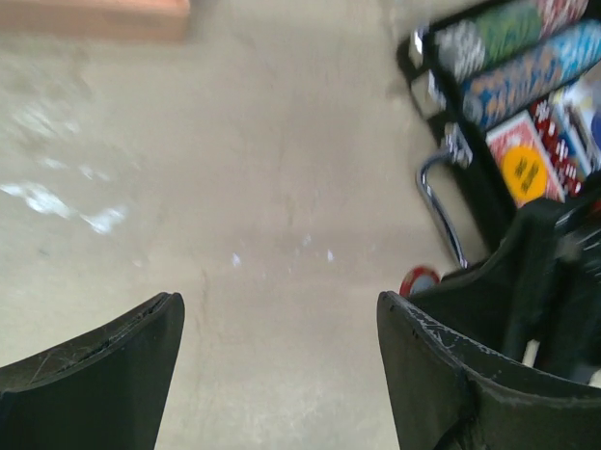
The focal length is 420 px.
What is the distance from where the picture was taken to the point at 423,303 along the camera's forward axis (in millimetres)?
231

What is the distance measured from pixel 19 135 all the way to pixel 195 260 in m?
0.130

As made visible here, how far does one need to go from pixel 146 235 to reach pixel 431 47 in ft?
0.822

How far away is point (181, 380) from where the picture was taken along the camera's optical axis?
0.880ft

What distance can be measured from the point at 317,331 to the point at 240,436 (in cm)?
8.8

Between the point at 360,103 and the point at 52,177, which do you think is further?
the point at 360,103

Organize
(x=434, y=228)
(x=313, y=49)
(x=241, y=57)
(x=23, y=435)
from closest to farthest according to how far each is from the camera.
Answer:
(x=23, y=435), (x=241, y=57), (x=313, y=49), (x=434, y=228)

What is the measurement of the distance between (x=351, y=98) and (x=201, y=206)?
148 mm

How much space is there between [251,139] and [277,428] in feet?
0.675

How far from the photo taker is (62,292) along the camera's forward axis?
249 mm

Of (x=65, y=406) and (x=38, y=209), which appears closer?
(x=65, y=406)

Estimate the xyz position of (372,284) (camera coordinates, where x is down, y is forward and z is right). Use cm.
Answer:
(4.7, 32.3, 5.6)

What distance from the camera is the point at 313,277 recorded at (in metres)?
0.307

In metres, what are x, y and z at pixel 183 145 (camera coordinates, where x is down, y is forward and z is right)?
(-0.054, 0.283, -0.079)

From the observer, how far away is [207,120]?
11.43 inches

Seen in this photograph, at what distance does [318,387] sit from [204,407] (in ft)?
0.271

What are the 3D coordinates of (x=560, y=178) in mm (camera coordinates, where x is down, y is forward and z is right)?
(-41, 369, 234)

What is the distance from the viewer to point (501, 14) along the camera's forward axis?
1.105 ft

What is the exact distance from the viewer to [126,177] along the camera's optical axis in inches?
10.56

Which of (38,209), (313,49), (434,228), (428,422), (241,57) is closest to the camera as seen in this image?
(428,422)

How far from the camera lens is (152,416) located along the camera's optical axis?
0.116m

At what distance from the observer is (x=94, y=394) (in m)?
0.083

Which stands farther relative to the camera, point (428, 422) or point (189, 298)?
point (189, 298)
